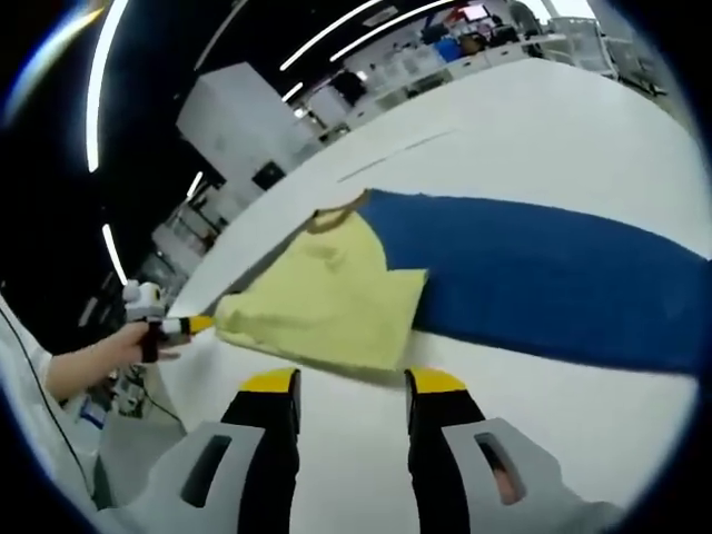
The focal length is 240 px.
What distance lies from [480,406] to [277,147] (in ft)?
10.354

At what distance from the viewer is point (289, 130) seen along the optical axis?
2799 mm

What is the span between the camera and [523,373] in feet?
0.297

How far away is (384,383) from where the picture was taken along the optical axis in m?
0.142

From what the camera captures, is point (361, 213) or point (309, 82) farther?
point (309, 82)

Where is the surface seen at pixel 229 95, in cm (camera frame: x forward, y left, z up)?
(213.5, 157.7, 222.7)

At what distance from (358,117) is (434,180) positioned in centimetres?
223.6

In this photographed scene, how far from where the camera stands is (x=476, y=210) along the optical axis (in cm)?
18.5

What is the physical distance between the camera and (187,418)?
0.264 metres

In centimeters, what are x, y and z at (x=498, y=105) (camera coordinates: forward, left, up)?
(29.8, -27.4, 30.4)

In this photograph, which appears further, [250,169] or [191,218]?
[191,218]

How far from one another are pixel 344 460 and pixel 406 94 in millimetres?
5043

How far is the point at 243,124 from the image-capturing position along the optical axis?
2.296 m

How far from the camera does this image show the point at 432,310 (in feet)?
0.505

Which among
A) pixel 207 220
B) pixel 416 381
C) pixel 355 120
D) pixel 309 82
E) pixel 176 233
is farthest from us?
pixel 207 220

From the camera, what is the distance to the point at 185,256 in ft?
18.709

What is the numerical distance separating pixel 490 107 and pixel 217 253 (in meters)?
1.319

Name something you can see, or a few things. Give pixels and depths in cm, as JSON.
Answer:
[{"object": "blue sleeve", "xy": [545, 278], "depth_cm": 11.0}, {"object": "garment", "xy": [323, 306], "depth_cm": 22.9}]
